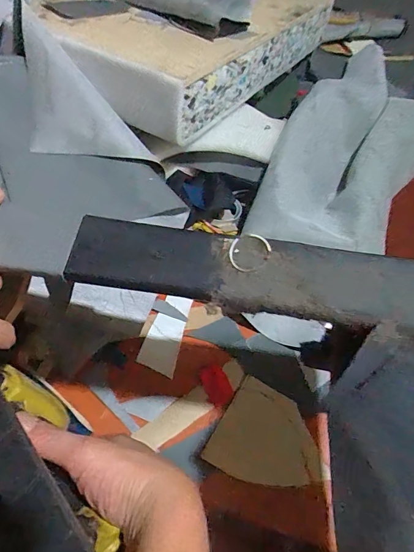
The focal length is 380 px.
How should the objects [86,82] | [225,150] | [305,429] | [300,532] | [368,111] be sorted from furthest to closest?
[368,111], [225,150], [86,82], [305,429], [300,532]

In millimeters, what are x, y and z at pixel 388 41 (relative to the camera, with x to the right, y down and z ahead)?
(497, -641, 1044)

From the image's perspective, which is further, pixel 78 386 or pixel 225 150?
pixel 225 150

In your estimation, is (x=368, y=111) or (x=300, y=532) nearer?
(x=300, y=532)

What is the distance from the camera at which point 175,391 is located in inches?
19.31

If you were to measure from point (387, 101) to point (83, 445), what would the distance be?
0.808 metres

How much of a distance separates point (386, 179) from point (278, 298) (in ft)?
1.747

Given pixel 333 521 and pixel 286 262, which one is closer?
pixel 286 262

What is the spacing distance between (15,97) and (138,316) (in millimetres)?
337

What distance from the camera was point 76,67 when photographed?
52.9 cm

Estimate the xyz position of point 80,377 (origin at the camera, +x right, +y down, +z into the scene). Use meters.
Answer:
(-0.161, 0.129, 0.485)

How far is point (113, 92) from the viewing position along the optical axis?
53.5 cm

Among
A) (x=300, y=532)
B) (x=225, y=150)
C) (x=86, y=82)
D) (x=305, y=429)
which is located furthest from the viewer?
(x=225, y=150)

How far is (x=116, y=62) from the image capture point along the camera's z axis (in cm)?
52.1

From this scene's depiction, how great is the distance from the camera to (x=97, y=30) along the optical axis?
1.938ft

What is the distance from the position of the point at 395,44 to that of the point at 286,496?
115.0 cm

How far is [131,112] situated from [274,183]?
23.9 cm

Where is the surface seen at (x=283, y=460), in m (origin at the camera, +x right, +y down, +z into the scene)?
(0.090, 0.218, 0.450)

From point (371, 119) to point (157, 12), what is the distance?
0.428 m

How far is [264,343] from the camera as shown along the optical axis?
0.534 metres

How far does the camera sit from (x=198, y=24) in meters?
0.608

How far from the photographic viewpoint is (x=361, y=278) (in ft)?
0.877

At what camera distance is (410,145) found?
2.230 ft
